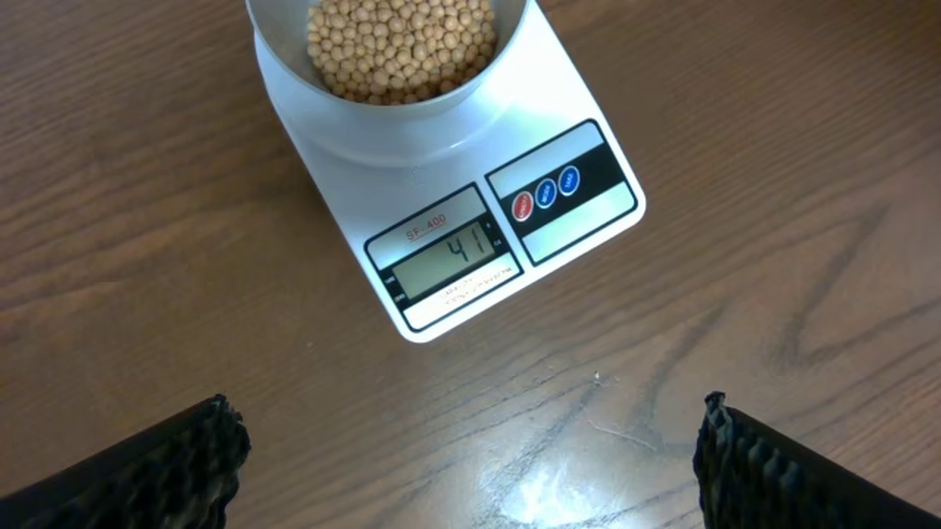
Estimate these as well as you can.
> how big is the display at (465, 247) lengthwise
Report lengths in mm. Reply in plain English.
51 mm, roughly.
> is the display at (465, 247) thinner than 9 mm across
no
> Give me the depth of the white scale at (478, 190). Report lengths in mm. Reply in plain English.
Looks like 251 mm.
